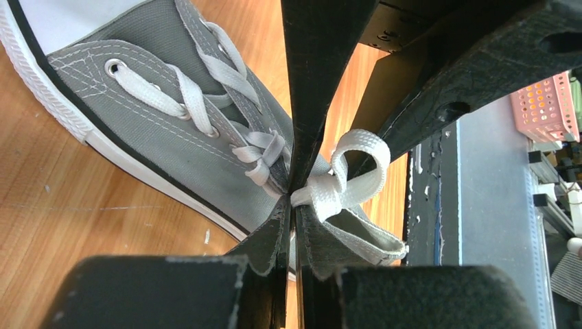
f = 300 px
[request] Which object lies further away from the lens, pixel (54,149) or pixel (372,164)?
[reply] It's pixel (54,149).
[request] Depth check: is pixel (24,297) in front of pixel (418,184) from the camera's point of view? (Y/N)
[reply] Y.
[request] Where along the depth axis is pixel (31,184), counting from the camera?
[reply] 13.5 cm or so.
[request] In terms of distance to the camera, which is greater: pixel (465,236) or pixel (111,25)?
[reply] The farther one is pixel (465,236).
[request] How far is pixel (372,164) from pixel (24,297)?
[reply] About 15.9 cm apart.
